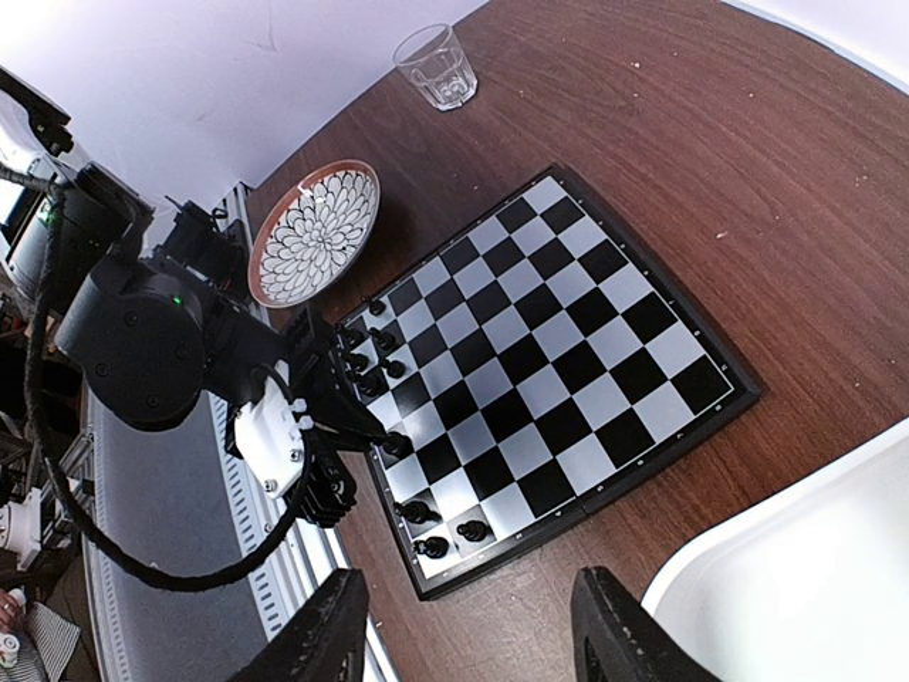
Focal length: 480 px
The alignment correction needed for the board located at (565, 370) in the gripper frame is 7.3cm right and 7.2cm down.
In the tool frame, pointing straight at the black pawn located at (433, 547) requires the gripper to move down.
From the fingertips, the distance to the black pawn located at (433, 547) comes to 25.7cm.
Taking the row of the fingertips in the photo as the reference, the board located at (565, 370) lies above it.
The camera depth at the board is 34.4cm.
